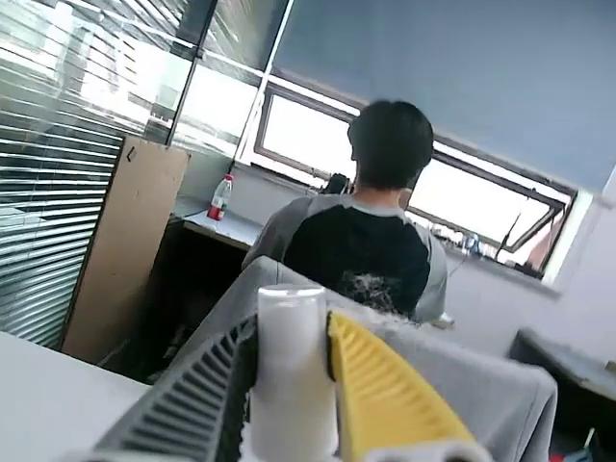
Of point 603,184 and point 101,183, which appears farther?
point 603,184

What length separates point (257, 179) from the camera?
189.8cm

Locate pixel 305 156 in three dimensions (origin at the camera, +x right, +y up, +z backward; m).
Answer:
(-0.017, 0.327, -1.877)

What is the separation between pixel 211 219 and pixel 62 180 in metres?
0.753

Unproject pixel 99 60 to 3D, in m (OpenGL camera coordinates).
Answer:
(-0.357, 0.292, -0.742)

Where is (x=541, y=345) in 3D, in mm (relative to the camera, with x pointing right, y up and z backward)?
(951, -465, -1790)

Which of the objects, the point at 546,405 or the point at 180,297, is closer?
the point at 546,405

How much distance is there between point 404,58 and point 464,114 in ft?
1.117

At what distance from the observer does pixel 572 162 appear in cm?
183.6

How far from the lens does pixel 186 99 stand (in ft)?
3.691

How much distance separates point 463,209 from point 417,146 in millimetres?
1120

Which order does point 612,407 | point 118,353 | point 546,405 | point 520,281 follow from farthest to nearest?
1. point 520,281
2. point 612,407
3. point 118,353
4. point 546,405

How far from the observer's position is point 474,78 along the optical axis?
1804 mm

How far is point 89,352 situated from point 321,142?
1.222 metres

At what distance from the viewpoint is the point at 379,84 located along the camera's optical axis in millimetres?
1820

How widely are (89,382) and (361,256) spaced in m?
0.541

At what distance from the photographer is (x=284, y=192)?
74.95 inches

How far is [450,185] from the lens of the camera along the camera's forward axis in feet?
6.228

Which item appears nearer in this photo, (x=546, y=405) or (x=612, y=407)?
(x=546, y=405)

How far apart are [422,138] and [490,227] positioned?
3.882 ft

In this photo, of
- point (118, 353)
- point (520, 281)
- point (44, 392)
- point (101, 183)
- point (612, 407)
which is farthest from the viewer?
point (520, 281)

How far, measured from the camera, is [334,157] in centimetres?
188.7

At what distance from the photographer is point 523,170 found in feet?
6.060
